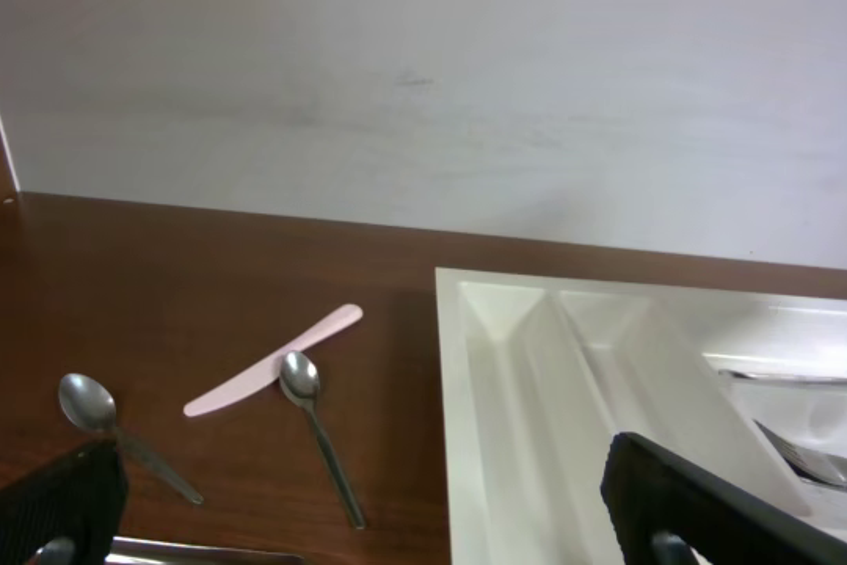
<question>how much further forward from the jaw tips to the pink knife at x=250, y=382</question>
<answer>22.5 cm</answer>
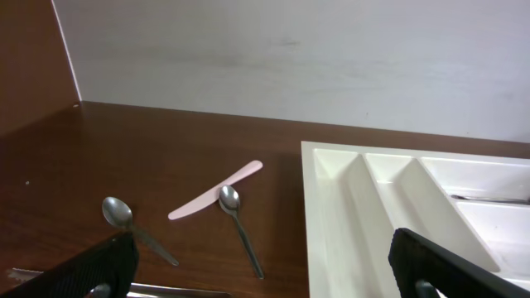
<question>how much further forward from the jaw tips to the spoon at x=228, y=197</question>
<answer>21.5 cm</answer>
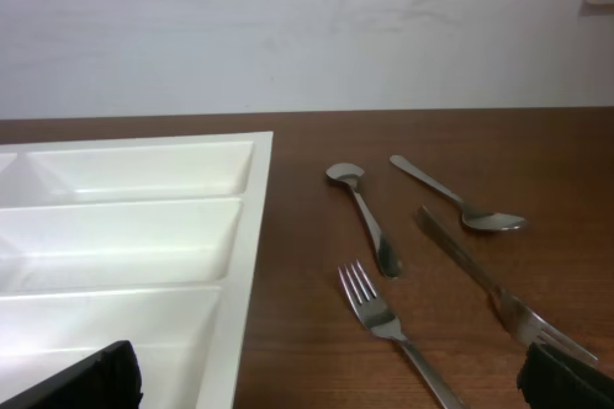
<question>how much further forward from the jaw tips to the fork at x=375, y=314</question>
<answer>16.8 cm</answer>
